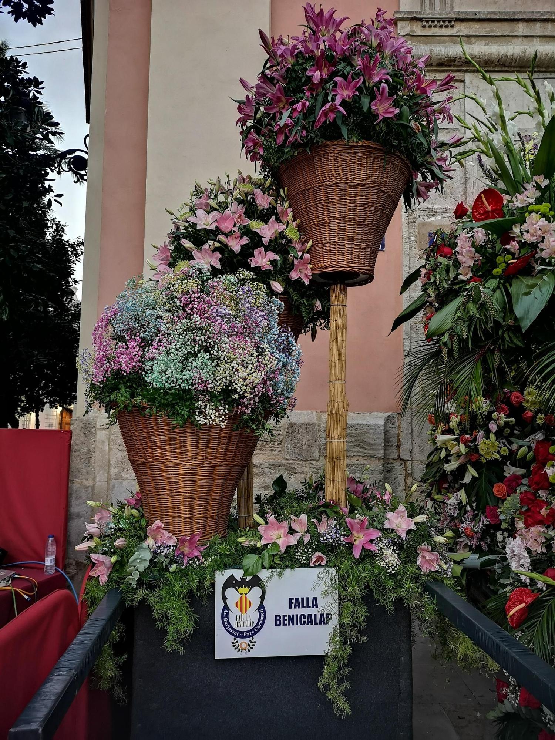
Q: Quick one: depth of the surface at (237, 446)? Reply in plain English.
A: The photo places the surface at (237, 446) at a depth of 3.01 m.
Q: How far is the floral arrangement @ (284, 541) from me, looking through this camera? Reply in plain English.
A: The floral arrangement @ (284, 541) has a depth from the camera of 2.97 m.
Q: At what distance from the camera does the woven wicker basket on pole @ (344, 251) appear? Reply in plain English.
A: From the viewpoint of this photo, the woven wicker basket on pole @ (344, 251) is 3.20 m away.
